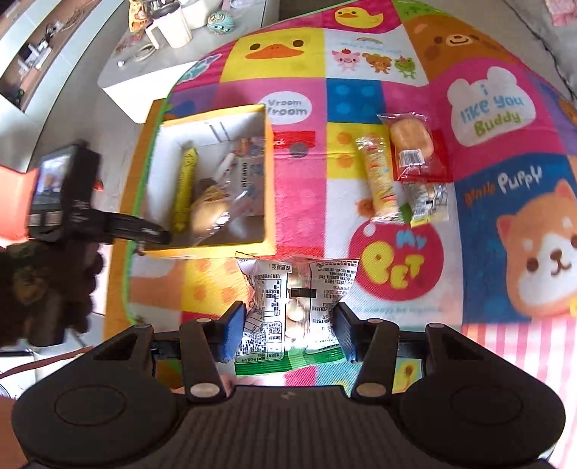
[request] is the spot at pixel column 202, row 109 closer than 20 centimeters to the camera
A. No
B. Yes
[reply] A
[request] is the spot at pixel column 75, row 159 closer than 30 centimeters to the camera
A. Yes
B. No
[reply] A
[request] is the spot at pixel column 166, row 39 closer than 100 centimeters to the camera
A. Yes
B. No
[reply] A
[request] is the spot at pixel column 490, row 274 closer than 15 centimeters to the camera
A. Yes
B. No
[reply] B
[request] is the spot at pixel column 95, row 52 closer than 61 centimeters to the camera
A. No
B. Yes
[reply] A
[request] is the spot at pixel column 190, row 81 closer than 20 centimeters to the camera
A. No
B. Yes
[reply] A
